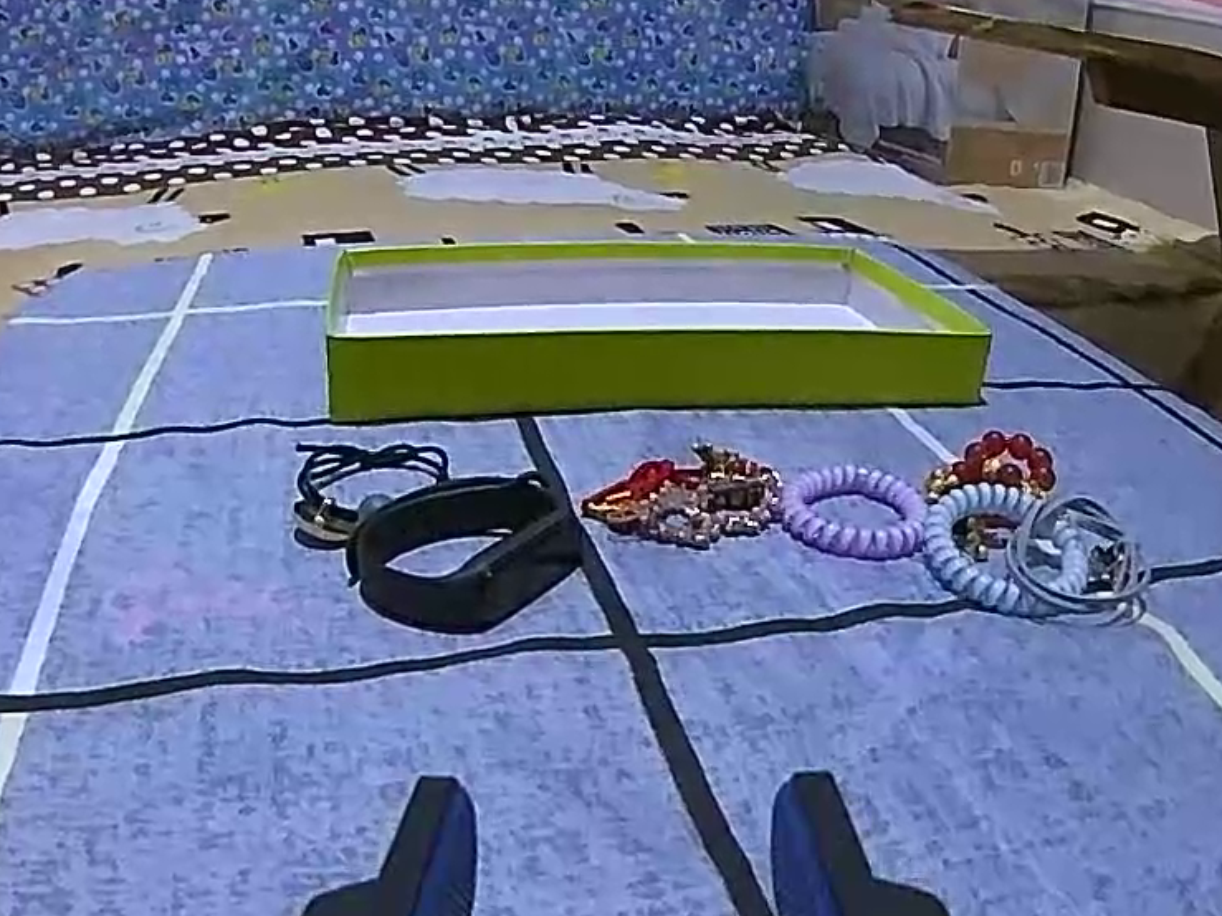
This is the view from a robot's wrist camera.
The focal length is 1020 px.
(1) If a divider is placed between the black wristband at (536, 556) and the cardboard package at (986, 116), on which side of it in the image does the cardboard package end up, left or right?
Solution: Right.
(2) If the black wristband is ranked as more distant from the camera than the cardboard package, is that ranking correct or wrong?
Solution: Wrong.
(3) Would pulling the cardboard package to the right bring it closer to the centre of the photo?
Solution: No.
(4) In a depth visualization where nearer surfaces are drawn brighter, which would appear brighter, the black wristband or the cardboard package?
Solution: The black wristband.
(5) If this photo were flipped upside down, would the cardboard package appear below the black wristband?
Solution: Yes.
